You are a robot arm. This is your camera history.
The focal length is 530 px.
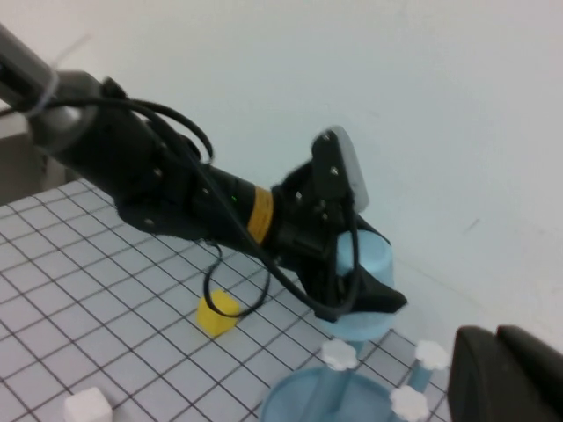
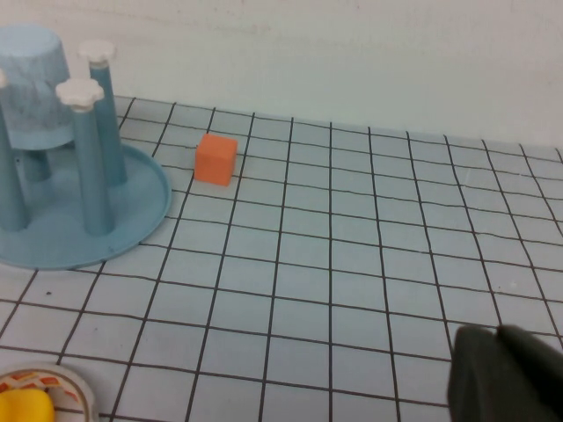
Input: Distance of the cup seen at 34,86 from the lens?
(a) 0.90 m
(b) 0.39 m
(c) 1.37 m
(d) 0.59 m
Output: (b) 0.39 m
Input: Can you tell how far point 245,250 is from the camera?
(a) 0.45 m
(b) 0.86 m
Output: (a) 0.45 m
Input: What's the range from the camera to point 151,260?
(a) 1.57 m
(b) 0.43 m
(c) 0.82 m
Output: (b) 0.43 m
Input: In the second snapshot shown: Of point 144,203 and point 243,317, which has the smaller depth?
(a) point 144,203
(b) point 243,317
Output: (b) point 243,317
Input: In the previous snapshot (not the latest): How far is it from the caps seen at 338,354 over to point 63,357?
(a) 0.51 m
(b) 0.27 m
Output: (b) 0.27 m
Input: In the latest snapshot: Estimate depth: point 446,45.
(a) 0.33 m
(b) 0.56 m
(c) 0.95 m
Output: (b) 0.56 m
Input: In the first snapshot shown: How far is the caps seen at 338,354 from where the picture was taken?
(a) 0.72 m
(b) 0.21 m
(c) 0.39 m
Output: (c) 0.39 m
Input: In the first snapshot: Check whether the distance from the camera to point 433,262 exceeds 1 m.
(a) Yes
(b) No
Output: (b) No
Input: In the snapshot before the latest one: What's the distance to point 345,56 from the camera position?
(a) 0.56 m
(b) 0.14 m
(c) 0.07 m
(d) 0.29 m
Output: (a) 0.56 m
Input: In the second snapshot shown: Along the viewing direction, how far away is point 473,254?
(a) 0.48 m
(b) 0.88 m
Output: (a) 0.48 m
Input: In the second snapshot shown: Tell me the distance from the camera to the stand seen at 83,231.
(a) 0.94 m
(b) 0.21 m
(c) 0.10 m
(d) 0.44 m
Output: (d) 0.44 m
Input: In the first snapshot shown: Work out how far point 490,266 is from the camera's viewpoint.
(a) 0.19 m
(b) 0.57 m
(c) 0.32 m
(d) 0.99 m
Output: (b) 0.57 m
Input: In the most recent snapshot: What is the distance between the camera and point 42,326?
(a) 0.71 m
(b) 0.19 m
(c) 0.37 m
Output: (c) 0.37 m
